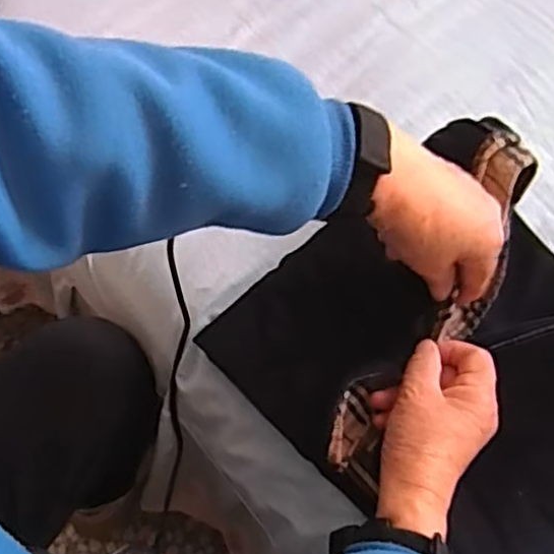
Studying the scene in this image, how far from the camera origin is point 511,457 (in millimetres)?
468

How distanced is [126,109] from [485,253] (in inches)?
9.46

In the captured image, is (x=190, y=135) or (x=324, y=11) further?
(x=324, y=11)

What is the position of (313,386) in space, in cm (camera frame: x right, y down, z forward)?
(2.7, 8.4, 51.3)

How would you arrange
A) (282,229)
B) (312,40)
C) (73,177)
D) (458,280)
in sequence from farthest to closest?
(312,40)
(458,280)
(282,229)
(73,177)

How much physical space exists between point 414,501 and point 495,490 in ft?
0.314

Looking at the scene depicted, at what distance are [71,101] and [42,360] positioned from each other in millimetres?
311

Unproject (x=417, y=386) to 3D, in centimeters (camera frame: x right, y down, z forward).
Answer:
(9.2, 7.3, 44.8)

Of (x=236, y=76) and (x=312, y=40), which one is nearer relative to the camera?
(x=236, y=76)

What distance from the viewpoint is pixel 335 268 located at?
54.0cm

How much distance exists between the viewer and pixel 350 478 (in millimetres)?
485

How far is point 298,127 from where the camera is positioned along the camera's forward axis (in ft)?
1.167

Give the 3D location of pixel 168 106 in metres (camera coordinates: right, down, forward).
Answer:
(-0.049, -0.074, 0.323)

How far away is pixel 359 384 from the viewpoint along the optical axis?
0.493 m

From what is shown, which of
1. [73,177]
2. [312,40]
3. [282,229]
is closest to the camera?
[73,177]

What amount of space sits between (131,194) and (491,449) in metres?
0.303

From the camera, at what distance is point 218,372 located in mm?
545

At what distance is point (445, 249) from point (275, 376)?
6.48 inches

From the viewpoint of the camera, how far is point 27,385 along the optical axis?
0.548m

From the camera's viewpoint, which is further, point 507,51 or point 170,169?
point 507,51

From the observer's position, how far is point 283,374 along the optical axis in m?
0.520

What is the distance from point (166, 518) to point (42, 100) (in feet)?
2.547

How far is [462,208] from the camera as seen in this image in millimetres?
421
